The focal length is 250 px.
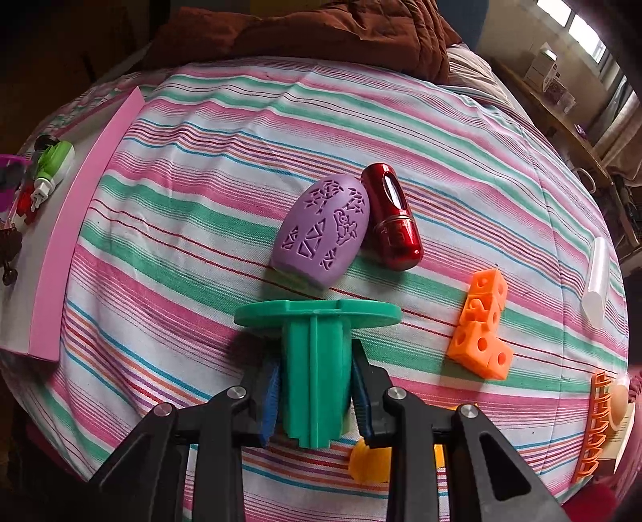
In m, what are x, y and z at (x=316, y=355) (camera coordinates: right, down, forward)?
(0.001, 0.029, 0.091)

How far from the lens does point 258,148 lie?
0.552ft

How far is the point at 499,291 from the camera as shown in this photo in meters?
0.124

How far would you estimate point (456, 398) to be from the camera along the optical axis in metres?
0.117

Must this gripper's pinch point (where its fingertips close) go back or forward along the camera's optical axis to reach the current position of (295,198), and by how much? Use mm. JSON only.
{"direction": "forward", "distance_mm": 25}

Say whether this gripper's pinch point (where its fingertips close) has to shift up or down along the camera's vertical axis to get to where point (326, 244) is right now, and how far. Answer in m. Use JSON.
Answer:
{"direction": "up", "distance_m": 0.054}

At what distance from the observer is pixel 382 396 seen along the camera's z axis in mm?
78

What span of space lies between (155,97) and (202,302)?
0.886 feet

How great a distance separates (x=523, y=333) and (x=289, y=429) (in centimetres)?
17.6

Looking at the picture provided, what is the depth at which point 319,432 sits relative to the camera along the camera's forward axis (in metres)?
0.083

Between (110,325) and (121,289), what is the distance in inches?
0.94

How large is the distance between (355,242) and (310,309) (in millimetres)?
50

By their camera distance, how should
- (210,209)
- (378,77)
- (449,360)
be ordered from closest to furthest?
1. (449,360)
2. (210,209)
3. (378,77)

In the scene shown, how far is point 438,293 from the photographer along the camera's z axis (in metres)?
0.140

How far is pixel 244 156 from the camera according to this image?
0.540 feet

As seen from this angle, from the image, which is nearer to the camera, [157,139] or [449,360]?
[449,360]

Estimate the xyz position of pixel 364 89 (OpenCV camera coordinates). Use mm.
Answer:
(55, -215, 213)

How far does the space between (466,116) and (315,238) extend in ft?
0.965

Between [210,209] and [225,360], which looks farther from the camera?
[210,209]

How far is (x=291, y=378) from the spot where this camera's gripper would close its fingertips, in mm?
40

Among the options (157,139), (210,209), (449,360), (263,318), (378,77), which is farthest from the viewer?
(378,77)

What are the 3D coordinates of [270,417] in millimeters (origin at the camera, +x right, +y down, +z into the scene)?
(-16, 48, 76)

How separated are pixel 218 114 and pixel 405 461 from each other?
27.1 centimetres

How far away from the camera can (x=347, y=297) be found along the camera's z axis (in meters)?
0.134

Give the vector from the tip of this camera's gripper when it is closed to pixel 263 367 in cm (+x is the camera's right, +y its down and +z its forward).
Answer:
(-2.2, -0.1, -3.5)

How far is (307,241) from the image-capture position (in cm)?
11.8

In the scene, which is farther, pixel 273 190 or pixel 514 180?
pixel 514 180
